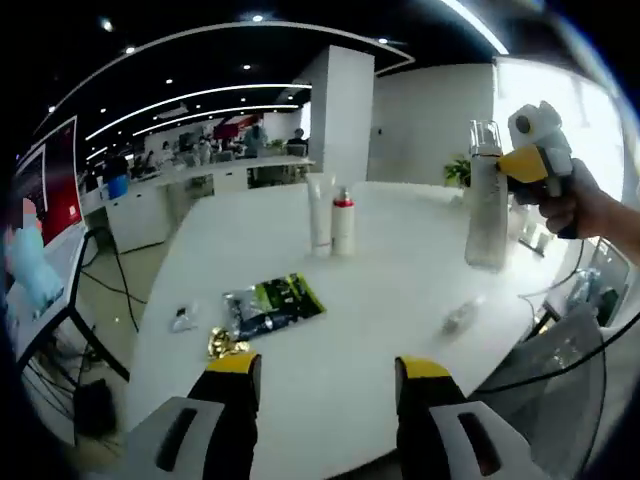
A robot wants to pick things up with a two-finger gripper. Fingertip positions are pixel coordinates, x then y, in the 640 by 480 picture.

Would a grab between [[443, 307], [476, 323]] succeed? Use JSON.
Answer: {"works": true}

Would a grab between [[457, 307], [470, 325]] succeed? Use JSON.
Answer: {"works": true}

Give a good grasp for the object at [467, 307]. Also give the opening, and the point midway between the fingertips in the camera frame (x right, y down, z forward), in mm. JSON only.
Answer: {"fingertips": [[455, 307], [469, 326]], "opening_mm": 50, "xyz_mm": [233, 99, 313]}

